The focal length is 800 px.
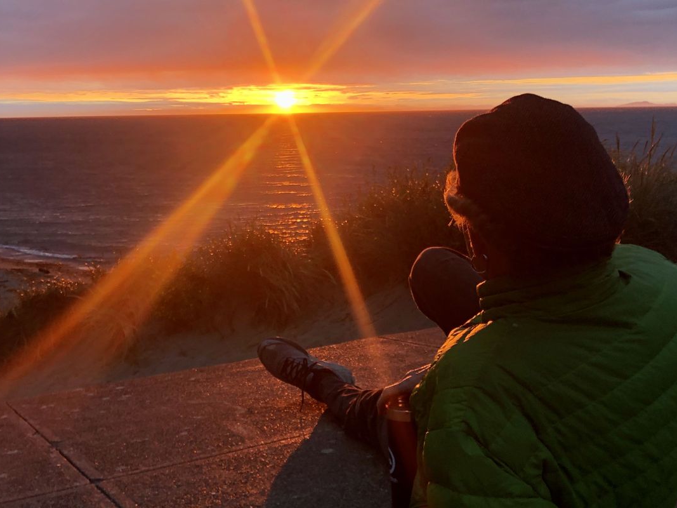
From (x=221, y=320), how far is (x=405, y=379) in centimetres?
574

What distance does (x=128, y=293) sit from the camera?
847 cm

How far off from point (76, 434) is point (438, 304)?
6.19 ft

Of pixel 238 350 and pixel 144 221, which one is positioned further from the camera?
pixel 144 221

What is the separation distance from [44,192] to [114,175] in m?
10.1

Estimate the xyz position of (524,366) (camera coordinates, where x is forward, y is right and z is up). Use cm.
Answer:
(164, 38, -23)

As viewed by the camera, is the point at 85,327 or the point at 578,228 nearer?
the point at 578,228

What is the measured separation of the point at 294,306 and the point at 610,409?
645 centimetres

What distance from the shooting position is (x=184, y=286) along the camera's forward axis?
26.9 feet

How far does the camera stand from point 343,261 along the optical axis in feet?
27.9

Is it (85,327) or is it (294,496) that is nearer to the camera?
(294,496)

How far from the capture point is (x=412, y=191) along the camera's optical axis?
8.50 meters

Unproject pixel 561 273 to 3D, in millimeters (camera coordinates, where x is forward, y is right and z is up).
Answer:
(1739, 483, -42)

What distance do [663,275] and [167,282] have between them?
22.4 ft

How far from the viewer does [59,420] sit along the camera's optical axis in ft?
13.0

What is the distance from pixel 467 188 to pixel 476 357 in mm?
385

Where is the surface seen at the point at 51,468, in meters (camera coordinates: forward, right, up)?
(3.34, -1.19, -0.89)

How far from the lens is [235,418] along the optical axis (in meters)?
3.86

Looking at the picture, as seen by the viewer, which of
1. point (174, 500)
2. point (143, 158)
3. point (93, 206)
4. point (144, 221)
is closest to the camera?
point (174, 500)

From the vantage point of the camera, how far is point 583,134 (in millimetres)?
1741

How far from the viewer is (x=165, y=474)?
3.22 metres

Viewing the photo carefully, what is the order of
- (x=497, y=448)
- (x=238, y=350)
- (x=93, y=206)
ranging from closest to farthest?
(x=497, y=448) → (x=238, y=350) → (x=93, y=206)

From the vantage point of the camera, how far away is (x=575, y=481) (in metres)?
1.69
